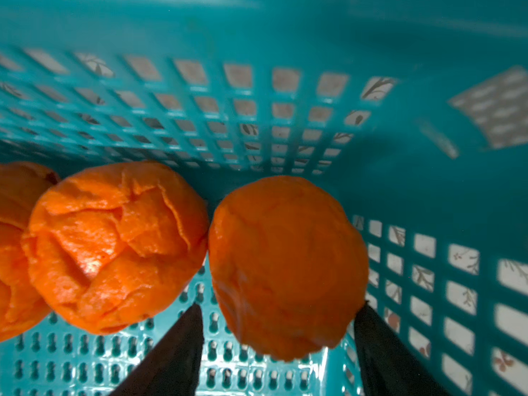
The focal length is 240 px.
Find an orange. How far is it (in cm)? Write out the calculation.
Pixel: (116, 236)
Endpoints: (86, 169), (149, 316)
Size in pixels = √((149 − 86)² + (316 − 169)²) = 160 px
Physical size ≈ 6.0 cm
Depth = focal length × physical size / size in pixels = 240 × 6.0 / 160 = 9.0 cm
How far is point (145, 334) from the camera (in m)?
0.141
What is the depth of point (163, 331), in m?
0.141
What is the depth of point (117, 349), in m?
0.140
